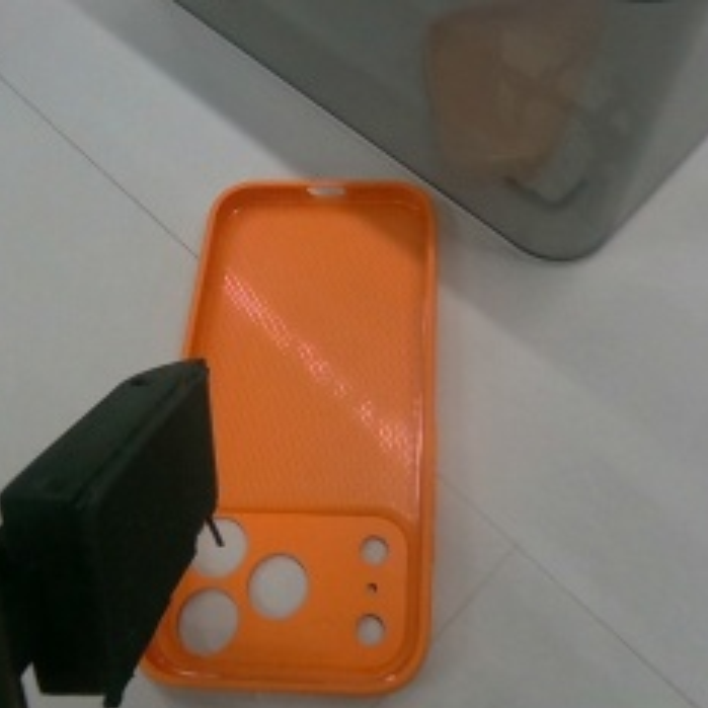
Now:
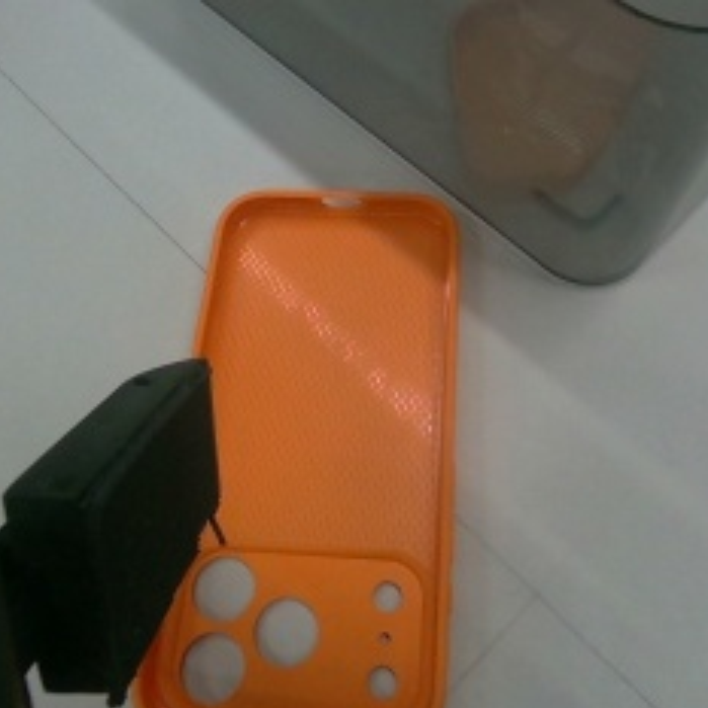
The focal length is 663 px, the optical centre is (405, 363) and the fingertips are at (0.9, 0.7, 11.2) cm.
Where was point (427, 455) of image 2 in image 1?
[410, 419]
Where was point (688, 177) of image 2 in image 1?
[641, 153]
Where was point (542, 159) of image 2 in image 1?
[511, 149]
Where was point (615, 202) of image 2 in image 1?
[580, 186]
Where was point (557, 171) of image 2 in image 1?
[525, 159]
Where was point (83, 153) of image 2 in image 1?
[83, 153]
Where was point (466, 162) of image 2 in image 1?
[441, 153]
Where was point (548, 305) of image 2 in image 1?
[521, 280]
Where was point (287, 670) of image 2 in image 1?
[278, 620]
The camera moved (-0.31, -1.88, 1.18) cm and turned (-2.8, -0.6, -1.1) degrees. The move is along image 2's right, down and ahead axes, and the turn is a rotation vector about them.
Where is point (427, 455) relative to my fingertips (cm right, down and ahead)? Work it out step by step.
Match in image 1: (410, 419)
Lens distortion: small
With the camera's turn undone = (410, 419) rotated by (2.8, 0.6, 1.1) degrees = (416, 387)
Shift in y = 387 - 455 = -68 px
Pixels from centre = 387 - 363 = 24 px
Depth = (focal length * move down - pixels from centre * move ahead) / shift = (663 * (-1.88) - 24 * 1.18) / (-68) = (-1246.44 - 28.32) / (-68) = -1274.76 / (-68) = 18.7 cm
Right of the camera = (x - centre x) * depth / focal length = (427 - 405) * 18.7 / 663 = 0.6 cm
Down from the camera = (y - centre y) * depth / focal length = (455 - 363) * 18.7 / 663 = 2.6 cm
From the fingertips = (right, down, depth) - fingertips = (0.6, 2.6, 18.7) - (0.9, 0.7, 11.2) = (-0.3, 1.9, 7.5) cm
Between the fingers? no
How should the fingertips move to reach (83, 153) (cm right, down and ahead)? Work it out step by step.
Match in image 1: (83, 153)
Lens distortion: small
With the camera's turn undone = (83, 153) rotated by (2.8, 0.6, 1.1) degrees = (91, 112)
Shift in y = 112 - 153 = -41 px
Pixels from centre = 112 - 363 = -251 px
Depth = (focal length * move down - pixels from centre * move ahead) / shift = (663 * (-1.88) - (-251) * 1.18) / (-41) = (-1246.44 - (-296.18)) / (-41) = -950.26 / (-41) = 23.2 cm
Right of the camera = (x - centre x) * depth / focal length = (83 - 405) * 23.2 / 663 = -11.3 cm
Down from the camera = (y - centre y) * depth / focal length = (153 - 363) * 23.2 / 663 = -7.3 cm
From the fingertips = (right, down, depth) - fingertips = (-11.3, -7.3, 23.2) - (0.9, 0.7, 11.2) = (-12.2, -8.0, 12.0) cm
Between the fingers? no
